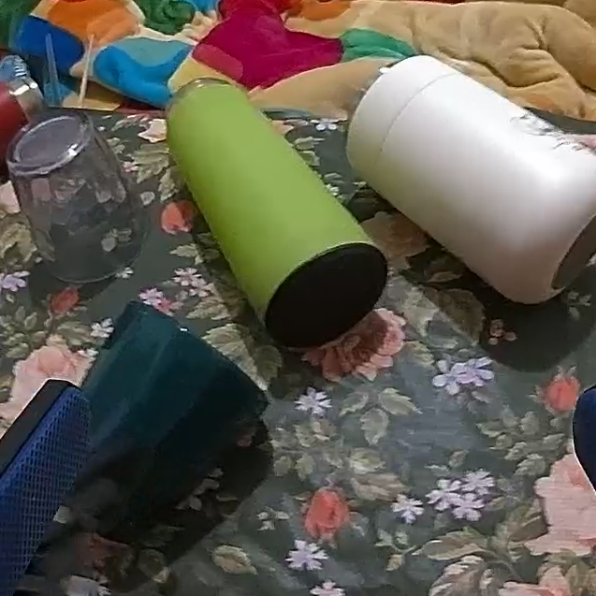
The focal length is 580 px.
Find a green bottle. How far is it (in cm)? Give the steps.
Location: (275, 209)
Opposite edges: (218, 246), (316, 173)
Size in pixels = √((316 − 218)² + (246 − 173)²) = 122 px
Physical size ≈ 6.1 cm
Distance from the camera = focal length × physical size ÷ size in pixels = 580 × 6.1 ÷ 122 = 29.0 cm
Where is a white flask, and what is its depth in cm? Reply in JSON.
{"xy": [481, 176], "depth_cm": 25.5}
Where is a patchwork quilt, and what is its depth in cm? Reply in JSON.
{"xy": [252, 3], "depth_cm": 66.7}
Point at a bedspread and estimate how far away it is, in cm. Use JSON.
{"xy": [439, 452], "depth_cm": 24.0}
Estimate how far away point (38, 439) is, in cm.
9.0
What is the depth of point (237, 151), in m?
0.299
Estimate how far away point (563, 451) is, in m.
0.232
